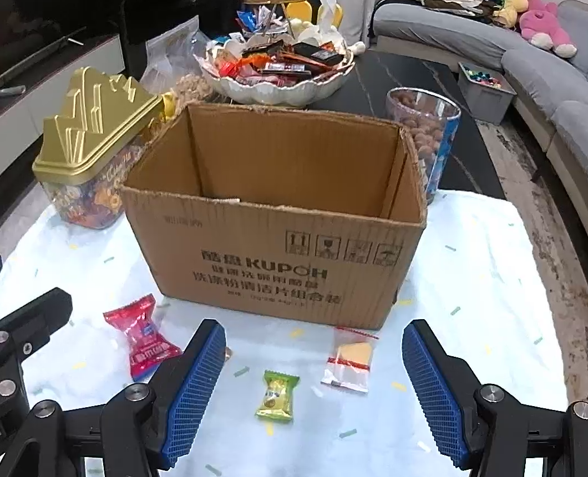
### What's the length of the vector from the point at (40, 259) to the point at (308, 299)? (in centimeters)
36.9 cm

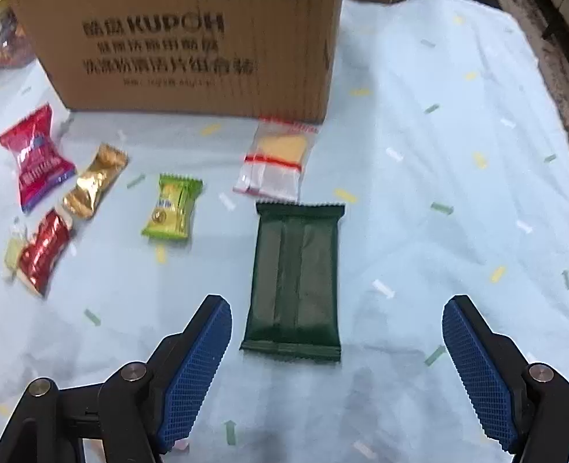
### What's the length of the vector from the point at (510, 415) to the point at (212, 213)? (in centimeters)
19.8 cm

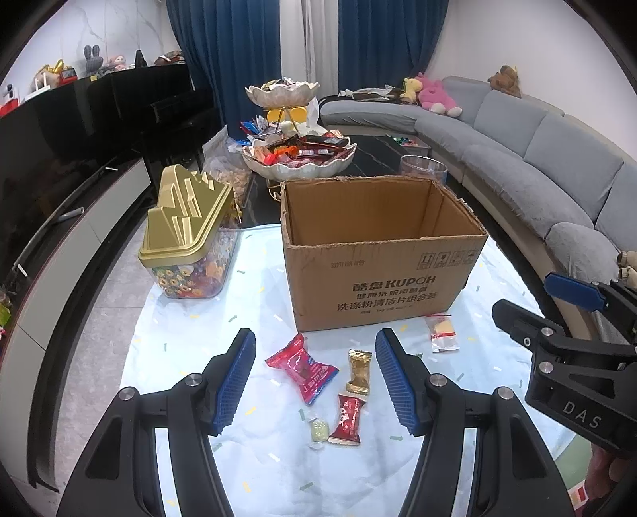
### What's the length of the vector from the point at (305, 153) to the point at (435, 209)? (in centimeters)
31.0 cm

